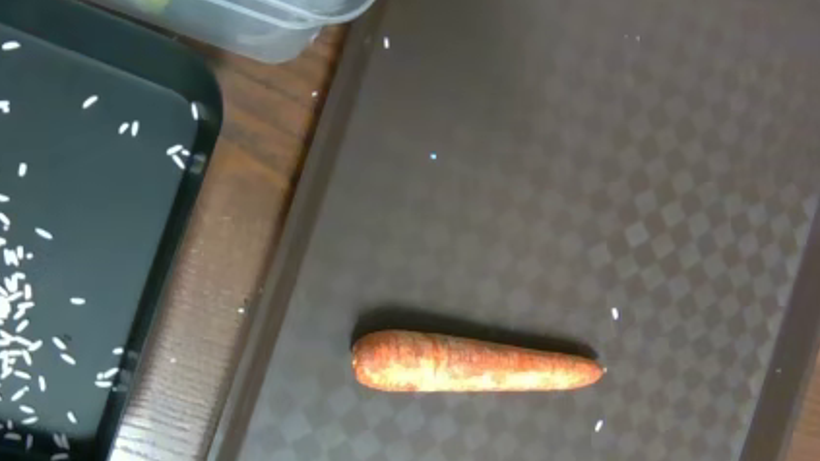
To fit around the carrot, the fingers should spread 23 millimeters.
The distance between the camera and the carrot comes out to 282 millimeters.
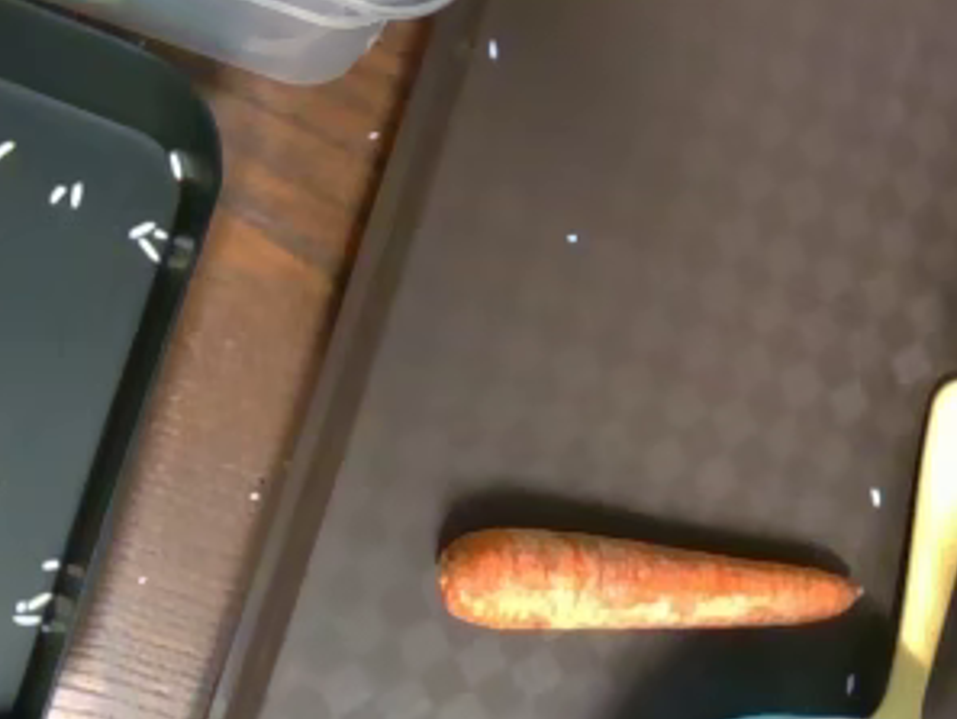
The distance between the camera and the carrot comes out to 283 millimeters.
